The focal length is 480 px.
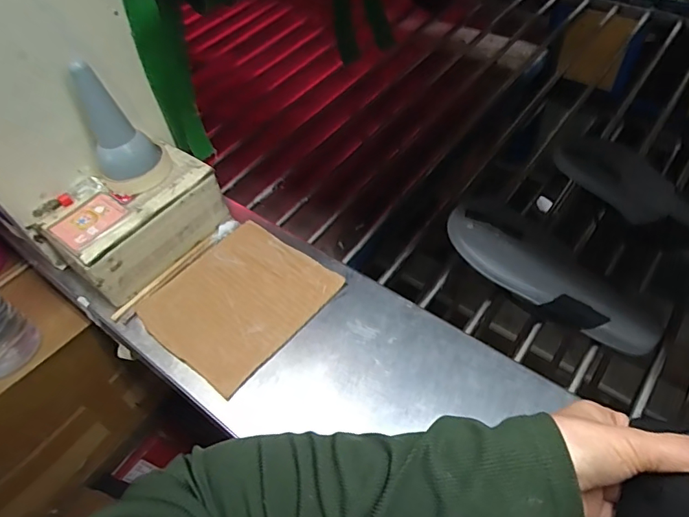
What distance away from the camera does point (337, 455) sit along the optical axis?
0.945ft

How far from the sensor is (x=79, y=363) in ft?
2.311

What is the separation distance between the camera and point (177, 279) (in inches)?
24.15

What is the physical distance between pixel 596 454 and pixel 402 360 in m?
0.278

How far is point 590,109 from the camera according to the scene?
1.213 m

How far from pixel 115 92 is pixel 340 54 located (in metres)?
0.491

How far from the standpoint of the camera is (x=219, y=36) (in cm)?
97.0

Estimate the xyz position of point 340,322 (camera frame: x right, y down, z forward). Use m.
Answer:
(-0.005, 0.075, 0.562)

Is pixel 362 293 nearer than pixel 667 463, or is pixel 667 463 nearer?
pixel 667 463

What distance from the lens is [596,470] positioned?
247mm

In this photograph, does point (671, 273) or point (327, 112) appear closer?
point (671, 273)

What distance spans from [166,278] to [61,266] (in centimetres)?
14.9

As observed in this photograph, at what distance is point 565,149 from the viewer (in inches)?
25.05

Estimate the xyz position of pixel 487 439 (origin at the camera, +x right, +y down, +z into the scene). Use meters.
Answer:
(0.077, 0.097, 0.258)

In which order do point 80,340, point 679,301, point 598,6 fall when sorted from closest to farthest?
point 679,301
point 80,340
point 598,6

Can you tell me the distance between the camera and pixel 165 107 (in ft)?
2.206

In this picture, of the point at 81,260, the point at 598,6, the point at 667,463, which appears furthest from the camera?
the point at 598,6

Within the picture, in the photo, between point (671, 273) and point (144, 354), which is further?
point (671, 273)

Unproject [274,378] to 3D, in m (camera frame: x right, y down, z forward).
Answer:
(-0.076, 0.130, 0.522)

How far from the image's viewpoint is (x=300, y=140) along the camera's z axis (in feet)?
2.941

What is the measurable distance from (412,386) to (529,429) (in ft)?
0.816

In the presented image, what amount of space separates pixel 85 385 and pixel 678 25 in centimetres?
130.4

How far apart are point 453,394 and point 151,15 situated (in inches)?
22.64
